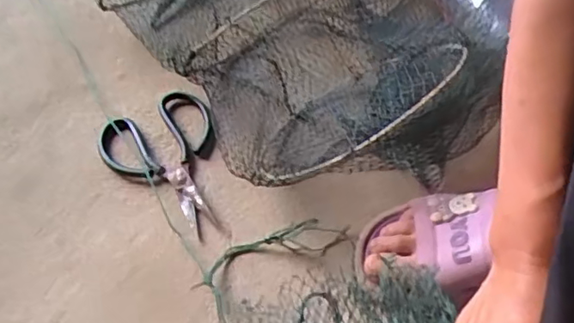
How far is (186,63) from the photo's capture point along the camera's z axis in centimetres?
56.8

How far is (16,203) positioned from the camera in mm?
606

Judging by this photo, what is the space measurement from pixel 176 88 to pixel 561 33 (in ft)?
1.433

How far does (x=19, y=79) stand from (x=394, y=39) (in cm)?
41.6

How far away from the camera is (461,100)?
0.561m

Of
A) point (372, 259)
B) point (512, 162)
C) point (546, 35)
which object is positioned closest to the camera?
point (546, 35)

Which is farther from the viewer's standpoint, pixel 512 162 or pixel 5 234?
pixel 5 234

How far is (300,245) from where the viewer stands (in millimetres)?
551

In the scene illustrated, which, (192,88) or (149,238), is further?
(192,88)

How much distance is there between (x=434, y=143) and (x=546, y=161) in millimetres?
228

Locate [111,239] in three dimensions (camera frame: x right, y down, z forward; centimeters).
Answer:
(-17.1, 7.6, 57.7)

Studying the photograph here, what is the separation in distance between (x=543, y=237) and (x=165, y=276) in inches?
13.34

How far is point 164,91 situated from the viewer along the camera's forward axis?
66.8cm

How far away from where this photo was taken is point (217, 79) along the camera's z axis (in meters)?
0.604

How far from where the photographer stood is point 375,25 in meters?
0.627

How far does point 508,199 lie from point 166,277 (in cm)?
32.0

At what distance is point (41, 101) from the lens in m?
0.664

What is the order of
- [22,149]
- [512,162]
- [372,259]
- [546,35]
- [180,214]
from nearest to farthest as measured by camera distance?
1. [546,35]
2. [512,162]
3. [372,259]
4. [180,214]
5. [22,149]

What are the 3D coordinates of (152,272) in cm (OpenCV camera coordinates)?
(-12.5, 10.4, 55.4)

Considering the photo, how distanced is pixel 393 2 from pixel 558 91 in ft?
1.395

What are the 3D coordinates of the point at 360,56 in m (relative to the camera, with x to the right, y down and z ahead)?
(0.080, -0.114, 0.644)

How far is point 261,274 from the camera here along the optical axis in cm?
54.3
